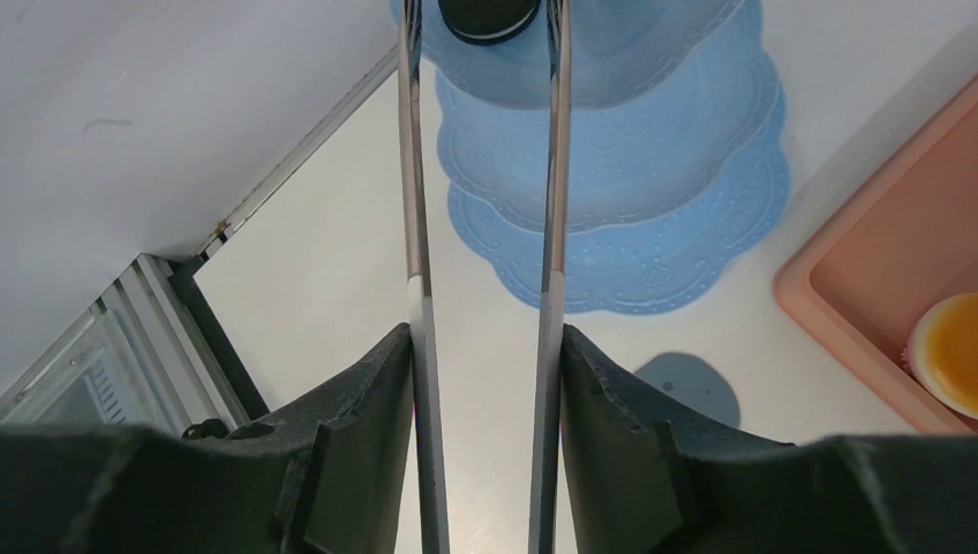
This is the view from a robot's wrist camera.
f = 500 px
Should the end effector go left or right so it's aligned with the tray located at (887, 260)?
Right!
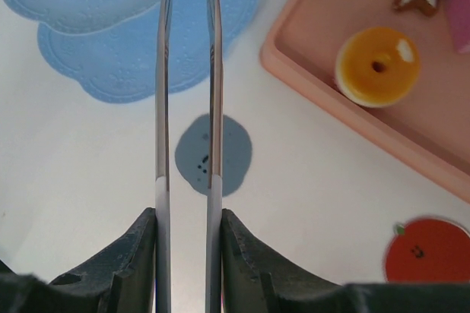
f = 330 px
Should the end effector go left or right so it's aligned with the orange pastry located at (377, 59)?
Right!
